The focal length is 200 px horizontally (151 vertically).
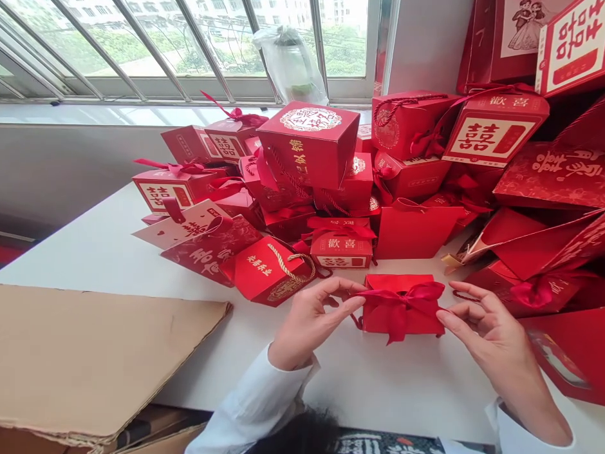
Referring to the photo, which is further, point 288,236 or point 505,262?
point 288,236

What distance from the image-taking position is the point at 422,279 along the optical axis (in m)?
0.24

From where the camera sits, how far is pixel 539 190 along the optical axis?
20.9 cm

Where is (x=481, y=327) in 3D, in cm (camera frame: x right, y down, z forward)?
(19.8, 15.1, 18.8)

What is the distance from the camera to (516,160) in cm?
23.7

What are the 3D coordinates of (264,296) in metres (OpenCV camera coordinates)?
(-0.049, 0.126, 0.299)

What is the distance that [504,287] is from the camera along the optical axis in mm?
224

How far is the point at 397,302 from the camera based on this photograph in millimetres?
217

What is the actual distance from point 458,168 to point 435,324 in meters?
0.31

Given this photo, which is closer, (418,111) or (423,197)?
(418,111)

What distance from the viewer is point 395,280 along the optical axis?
0.25m

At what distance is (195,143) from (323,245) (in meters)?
0.41

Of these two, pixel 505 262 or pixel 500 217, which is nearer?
pixel 505 262

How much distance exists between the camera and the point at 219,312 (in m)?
0.35

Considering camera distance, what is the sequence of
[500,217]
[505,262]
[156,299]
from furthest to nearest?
[156,299] → [500,217] → [505,262]

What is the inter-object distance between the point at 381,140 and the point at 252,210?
0.927 feet

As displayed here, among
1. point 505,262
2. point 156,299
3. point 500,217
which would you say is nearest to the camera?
point 505,262

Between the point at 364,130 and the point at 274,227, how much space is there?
293mm

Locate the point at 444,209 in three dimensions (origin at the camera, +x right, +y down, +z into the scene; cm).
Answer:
(19.6, -3.2, 24.6)

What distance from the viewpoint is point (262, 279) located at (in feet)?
0.97

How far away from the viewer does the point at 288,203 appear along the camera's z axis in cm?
36.2

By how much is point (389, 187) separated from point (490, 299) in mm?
263

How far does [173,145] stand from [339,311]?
1.796 feet
